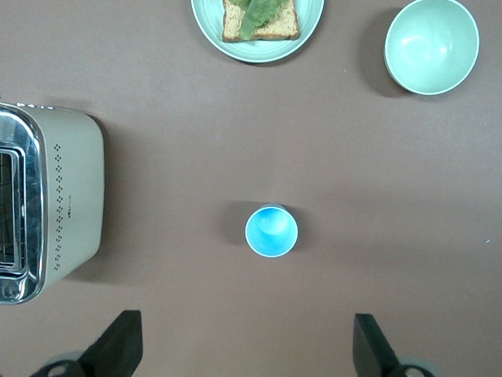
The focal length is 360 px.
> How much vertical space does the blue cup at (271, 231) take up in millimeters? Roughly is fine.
It stands 59 millimetres high.
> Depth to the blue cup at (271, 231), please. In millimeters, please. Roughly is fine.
The blue cup at (271, 231) sits about 613 millimetres away.
